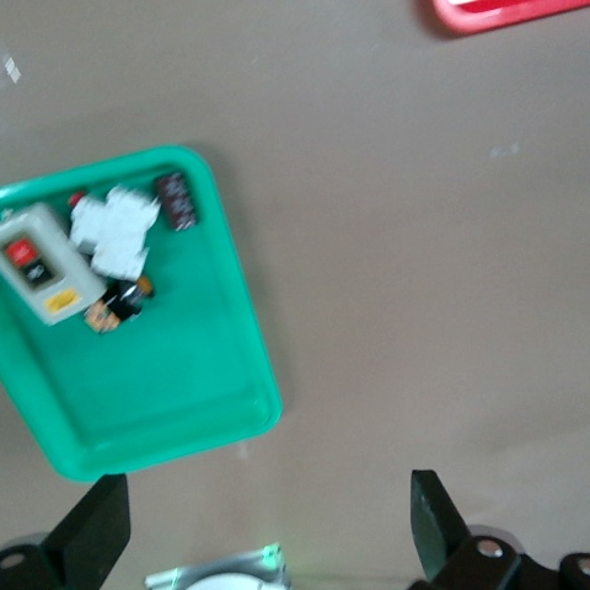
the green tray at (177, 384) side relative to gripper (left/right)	left
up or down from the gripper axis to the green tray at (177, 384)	down
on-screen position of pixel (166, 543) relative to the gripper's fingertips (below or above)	below
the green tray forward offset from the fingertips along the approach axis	375 mm
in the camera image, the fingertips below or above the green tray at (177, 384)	below
